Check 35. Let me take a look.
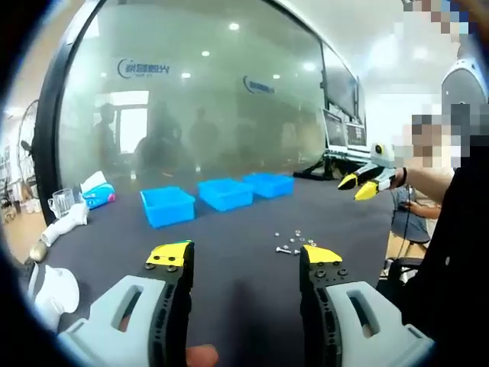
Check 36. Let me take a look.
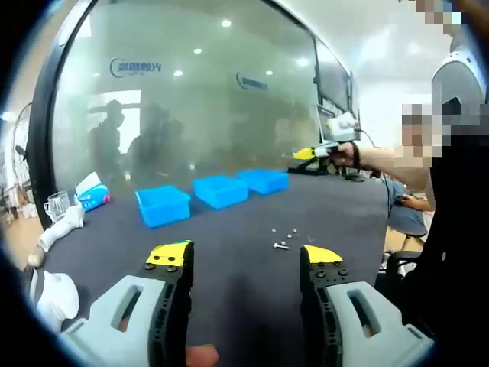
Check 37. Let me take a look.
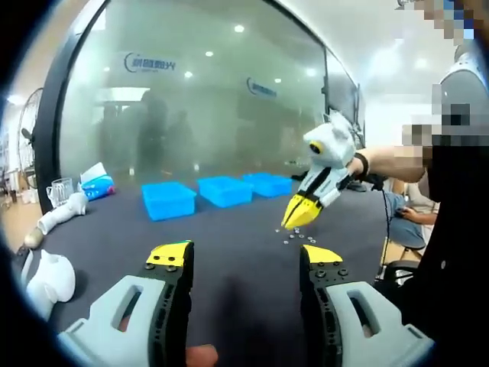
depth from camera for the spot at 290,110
Estimated at 1.046 m.
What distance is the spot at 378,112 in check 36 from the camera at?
1.758 m from the camera.
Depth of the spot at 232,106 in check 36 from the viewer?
I'd estimate 0.773 m.
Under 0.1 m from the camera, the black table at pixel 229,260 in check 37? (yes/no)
No.
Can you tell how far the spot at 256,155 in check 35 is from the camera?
The depth is 0.902 m.
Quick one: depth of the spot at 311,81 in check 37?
1.182 m.
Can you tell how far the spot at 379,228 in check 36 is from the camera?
Close to 0.250 m.
